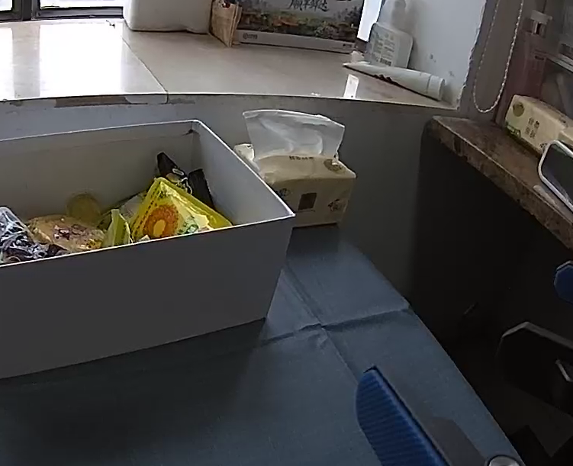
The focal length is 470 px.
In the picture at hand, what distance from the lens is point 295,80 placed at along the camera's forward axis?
0.71m

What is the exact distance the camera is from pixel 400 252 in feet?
3.23

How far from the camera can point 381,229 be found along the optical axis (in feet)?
2.97

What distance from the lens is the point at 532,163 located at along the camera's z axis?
0.73 m

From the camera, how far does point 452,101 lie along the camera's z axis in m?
0.83

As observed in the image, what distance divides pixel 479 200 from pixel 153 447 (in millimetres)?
924

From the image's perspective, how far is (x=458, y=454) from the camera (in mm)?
81

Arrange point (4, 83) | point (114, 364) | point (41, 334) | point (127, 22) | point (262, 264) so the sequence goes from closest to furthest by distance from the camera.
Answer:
1. point (41, 334)
2. point (114, 364)
3. point (262, 264)
4. point (4, 83)
5. point (127, 22)

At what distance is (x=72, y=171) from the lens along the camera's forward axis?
1.508 feet

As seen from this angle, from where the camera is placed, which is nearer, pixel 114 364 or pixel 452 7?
pixel 114 364

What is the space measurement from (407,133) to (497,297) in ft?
2.77

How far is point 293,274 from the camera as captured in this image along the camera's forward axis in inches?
20.64

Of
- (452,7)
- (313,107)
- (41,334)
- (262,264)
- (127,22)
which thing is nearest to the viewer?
(41,334)

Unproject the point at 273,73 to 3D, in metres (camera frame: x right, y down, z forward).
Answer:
(-0.013, -0.256, 0.730)

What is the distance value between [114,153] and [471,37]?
0.66 m

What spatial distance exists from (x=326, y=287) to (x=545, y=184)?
1.376 ft

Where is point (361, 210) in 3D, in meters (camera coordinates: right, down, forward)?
(0.137, -0.039, 0.845)

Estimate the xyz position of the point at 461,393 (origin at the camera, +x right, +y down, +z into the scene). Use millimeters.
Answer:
(184, 156, 434)

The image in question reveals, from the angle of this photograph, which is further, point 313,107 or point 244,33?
point 244,33

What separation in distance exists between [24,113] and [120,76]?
15.5 cm

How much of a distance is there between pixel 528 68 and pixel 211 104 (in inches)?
24.90

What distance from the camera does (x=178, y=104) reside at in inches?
22.37

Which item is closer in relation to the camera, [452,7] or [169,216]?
[169,216]
